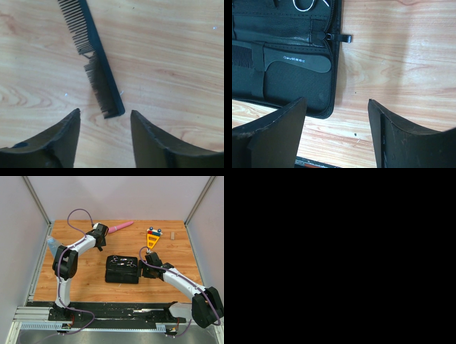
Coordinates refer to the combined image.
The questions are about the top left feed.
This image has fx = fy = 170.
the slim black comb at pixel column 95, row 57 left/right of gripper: Left.
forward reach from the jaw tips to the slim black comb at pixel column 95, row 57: 6.8 cm.
